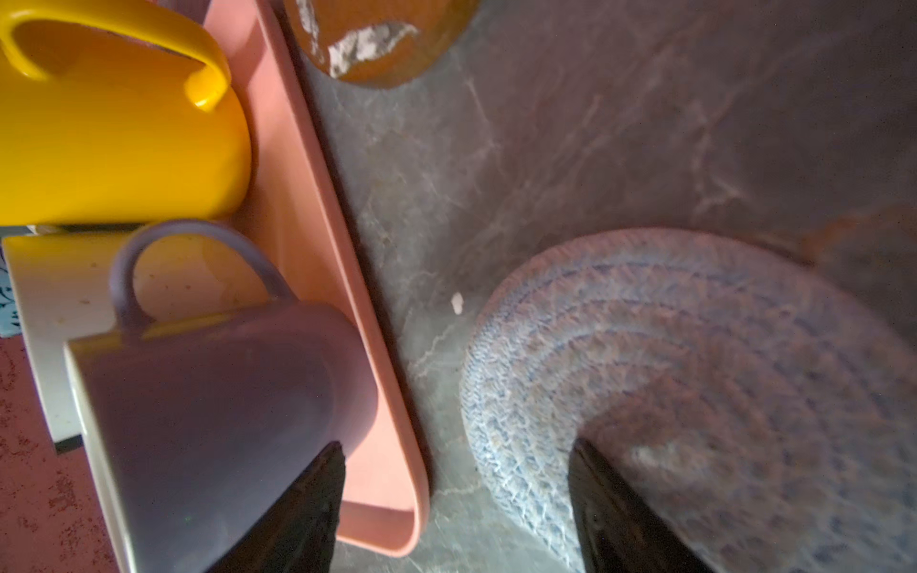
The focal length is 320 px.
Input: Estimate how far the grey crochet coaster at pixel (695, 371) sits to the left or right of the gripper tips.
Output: Around 6.0 cm right.
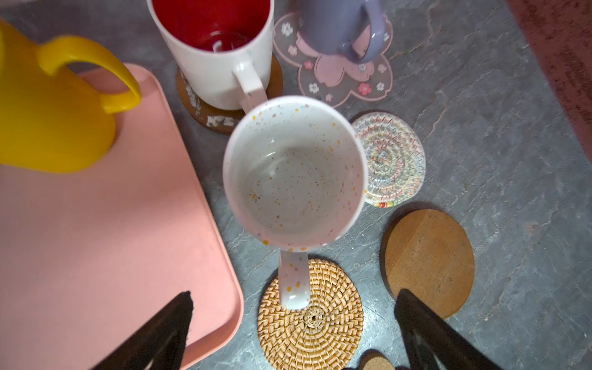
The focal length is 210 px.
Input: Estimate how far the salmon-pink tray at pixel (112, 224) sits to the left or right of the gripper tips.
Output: Around 16.8 cm left.
